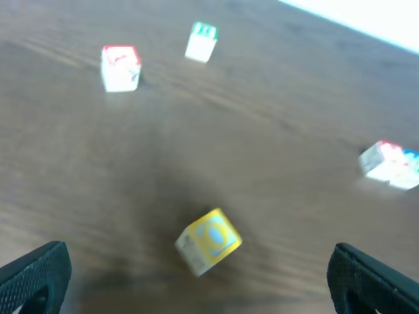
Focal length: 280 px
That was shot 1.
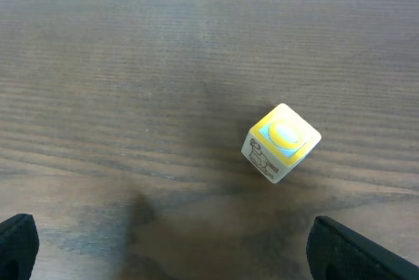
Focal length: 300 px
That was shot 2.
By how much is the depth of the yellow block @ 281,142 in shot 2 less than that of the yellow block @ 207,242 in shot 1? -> 2.6 cm
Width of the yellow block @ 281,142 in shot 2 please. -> 4.0 cm
